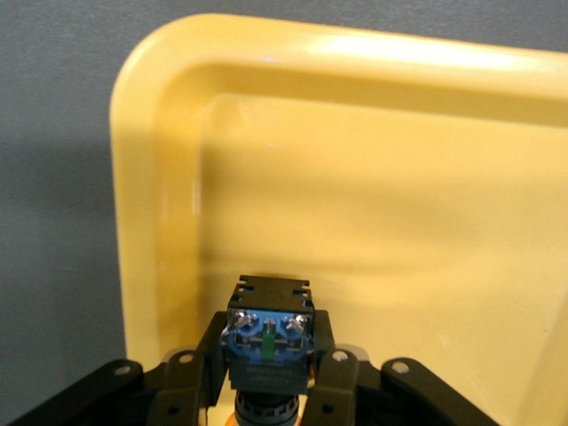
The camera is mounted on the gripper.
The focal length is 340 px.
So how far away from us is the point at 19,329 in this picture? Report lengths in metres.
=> 0.179
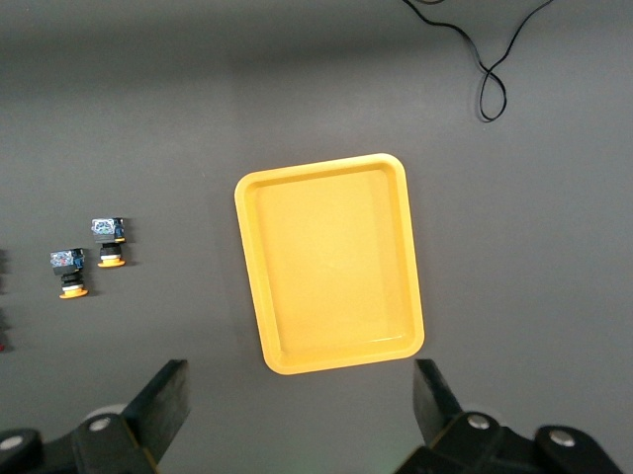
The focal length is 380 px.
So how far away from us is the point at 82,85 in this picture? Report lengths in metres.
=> 0.598
